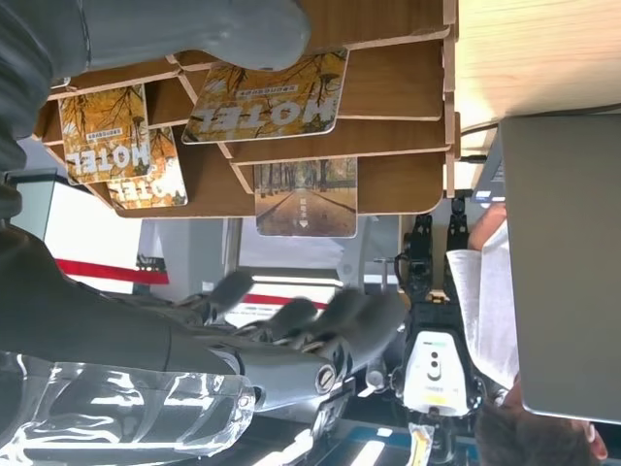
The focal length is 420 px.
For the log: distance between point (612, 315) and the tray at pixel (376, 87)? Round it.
about 22 centimeters
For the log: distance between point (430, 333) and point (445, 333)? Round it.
about 7 centimeters
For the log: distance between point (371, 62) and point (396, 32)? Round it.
about 3 centimeters
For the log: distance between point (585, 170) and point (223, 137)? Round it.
about 31 centimeters
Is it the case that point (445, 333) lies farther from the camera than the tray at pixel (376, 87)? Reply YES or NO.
YES
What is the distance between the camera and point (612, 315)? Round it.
about 26 centimeters
